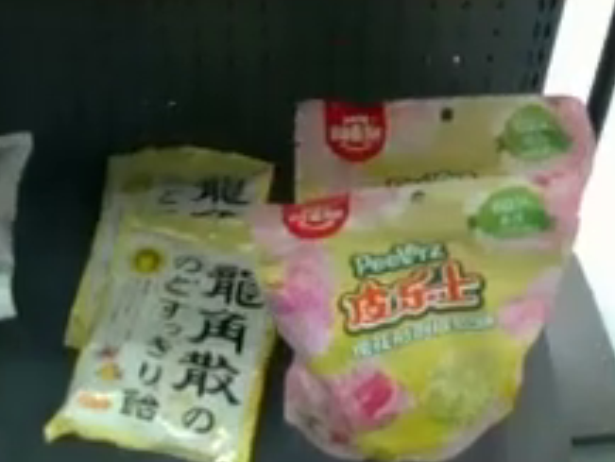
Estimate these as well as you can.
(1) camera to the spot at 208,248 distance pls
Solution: About 27.2 in from the camera.
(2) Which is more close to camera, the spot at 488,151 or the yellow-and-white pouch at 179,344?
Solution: the spot at 488,151
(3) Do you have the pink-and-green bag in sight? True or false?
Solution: True.
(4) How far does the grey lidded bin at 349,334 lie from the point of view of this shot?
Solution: There isn't a grey lidded bin in this view.
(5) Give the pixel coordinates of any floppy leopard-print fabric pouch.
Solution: I can't find the floppy leopard-print fabric pouch in this picture.
